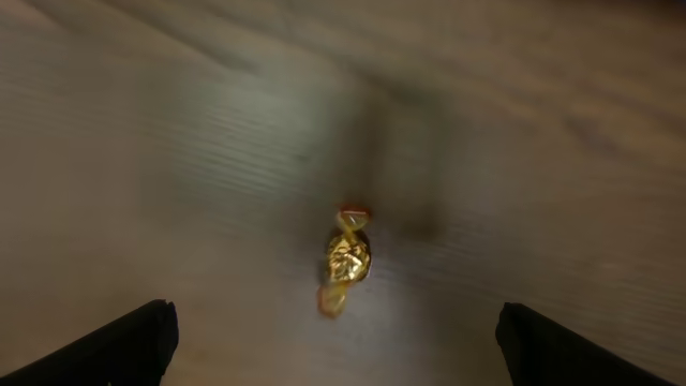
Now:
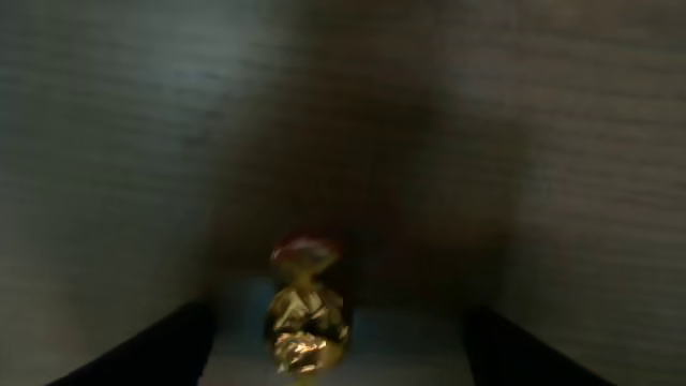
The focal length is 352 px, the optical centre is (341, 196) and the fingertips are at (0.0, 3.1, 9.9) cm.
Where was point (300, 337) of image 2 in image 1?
[347, 256]
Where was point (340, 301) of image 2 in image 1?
[365, 245]
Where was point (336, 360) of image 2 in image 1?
[361, 275]
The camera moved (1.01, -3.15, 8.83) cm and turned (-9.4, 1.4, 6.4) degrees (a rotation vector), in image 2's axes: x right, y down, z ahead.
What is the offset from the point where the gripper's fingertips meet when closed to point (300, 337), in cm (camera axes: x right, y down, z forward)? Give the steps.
Same point in image 1: (347, 256)
Lens distortion: small
With the camera's turn undone = (347, 256) rotated by (9.4, -1.4, -6.4) degrees = (342, 197)
Shift in y = 197 - 337 = -140 px
Pixels from centre = 197 - 196 = 1 px
Depth = (focal length × move down - pixels from centre × move ahead) / shift = (352 × (-3.15) - 1 × 8.83) / (-140) = (-1108.8 - 8.83) / (-140) = -1117.63 / (-140) = 8.0 cm
Right of the camera = (x - centre x) × depth / focal length = (300 - 341) × 8.0 / 352 = -0.9 cm
Down from the camera = (y - centre y) × depth / focal length = (337 - 196) × 8.0 / 352 = 3.2 cm
From the fingertips = (right, down, depth) - fingertips = (-0.9, 3.2, 8.0) - (0.0, 3.1, 9.9) = (-0.9, 0.1, -1.9) cm
Between the fingers? yes
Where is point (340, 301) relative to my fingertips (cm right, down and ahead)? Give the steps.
Same point in image 1: (365, 245)
Lens distortion: small
With the camera's turn undone = (365, 245) rotated by (9.4, -1.4, -6.4) degrees = (358, 185)
Shift in y = 185 - 301 = -116 px
Pixels from centre = 185 - 196 = -11 px
Depth = (focal length × move down - pixels from centre × move ahead) / shift = (352 × (-3.15) - (-11) × 8.83) / (-116) = (-1108.8 - (-97.13)) / (-116) = -1011.67 / (-116) = 8.7 cm
Right of the camera = (x - centre x) × depth / focal length = (340 - 341) × 8.7 / 352 = 0.0 cm
Down from the camera = (y - centre y) × depth / focal length = (301 - 196) × 8.7 / 352 = 2.6 cm
From the fingertips = (right, down, depth) - fingertips = (0.0, 2.6, 8.7) - (0.0, 3.1, 9.9) = (0.0, -0.5, -1.2) cm
Between the fingers? yes
